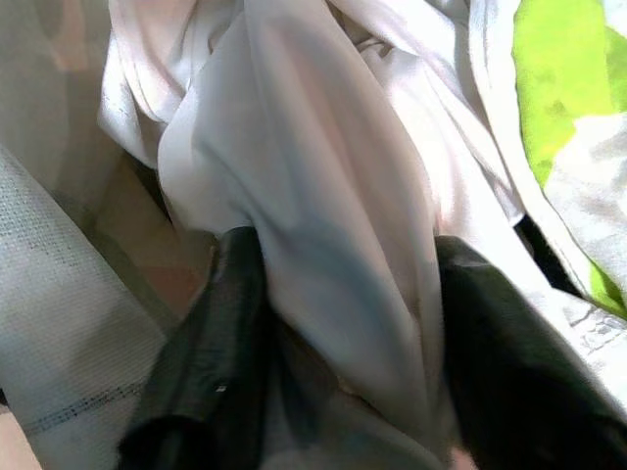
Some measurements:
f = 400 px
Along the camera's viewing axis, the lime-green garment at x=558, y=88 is 0.096 m out.
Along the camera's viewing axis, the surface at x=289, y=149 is 0.074 m out.
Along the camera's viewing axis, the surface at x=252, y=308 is 0.065 m out.
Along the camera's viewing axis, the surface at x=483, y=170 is 0.103 m out.
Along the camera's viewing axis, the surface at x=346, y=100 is 0.074 m out.
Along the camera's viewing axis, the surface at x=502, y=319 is 0.060 m out.
